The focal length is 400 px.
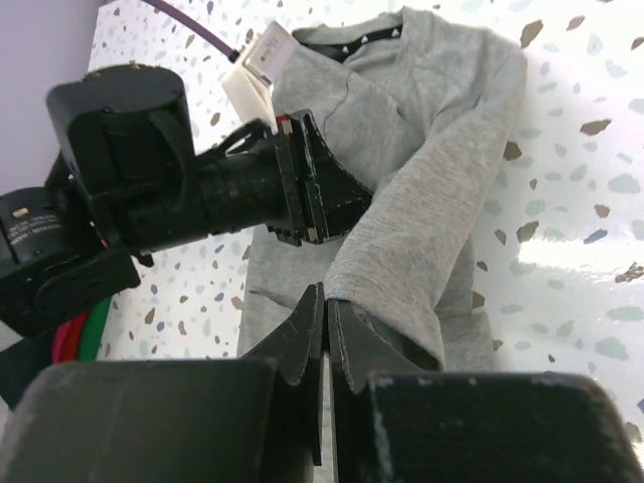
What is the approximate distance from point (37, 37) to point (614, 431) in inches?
34.81

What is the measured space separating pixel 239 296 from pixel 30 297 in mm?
243

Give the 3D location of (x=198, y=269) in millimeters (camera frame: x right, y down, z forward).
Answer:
(-163, 27, 490)

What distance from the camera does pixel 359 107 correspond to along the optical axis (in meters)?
0.378

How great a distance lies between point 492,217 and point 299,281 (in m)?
0.192

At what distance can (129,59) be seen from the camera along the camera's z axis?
630 mm

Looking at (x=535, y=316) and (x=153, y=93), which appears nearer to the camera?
(x=153, y=93)

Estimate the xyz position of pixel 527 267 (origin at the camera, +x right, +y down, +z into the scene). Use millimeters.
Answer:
(156, 15, 311)

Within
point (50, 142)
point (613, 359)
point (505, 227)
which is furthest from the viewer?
point (50, 142)

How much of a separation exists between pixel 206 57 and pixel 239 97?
31.1 cm

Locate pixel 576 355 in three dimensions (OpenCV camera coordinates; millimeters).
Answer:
(180, 79, 287)

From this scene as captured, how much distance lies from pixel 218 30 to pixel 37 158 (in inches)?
15.46

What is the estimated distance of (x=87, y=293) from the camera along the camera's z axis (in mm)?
238

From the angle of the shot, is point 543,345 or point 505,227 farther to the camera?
point 505,227

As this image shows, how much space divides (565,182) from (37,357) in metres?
0.652

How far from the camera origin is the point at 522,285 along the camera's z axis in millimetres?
311

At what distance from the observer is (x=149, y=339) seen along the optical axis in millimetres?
519

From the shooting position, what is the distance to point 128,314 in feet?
1.796

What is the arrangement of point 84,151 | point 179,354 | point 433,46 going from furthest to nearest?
1. point 179,354
2. point 433,46
3. point 84,151

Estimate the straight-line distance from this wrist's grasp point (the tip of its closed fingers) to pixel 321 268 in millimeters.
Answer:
244

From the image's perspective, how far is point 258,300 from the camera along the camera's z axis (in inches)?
16.05

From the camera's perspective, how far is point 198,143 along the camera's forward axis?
0.520m

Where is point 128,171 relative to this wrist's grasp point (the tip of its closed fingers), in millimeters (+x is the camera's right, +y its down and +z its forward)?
(-115, -62, 77)

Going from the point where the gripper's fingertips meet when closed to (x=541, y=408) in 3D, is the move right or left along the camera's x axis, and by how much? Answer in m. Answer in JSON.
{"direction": "right", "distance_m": 0.018}

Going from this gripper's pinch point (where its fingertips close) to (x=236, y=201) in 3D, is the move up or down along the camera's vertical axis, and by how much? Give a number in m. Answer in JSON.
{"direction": "up", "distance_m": 0.050}

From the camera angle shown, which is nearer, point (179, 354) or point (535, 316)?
point (535, 316)

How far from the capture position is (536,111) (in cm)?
32.1
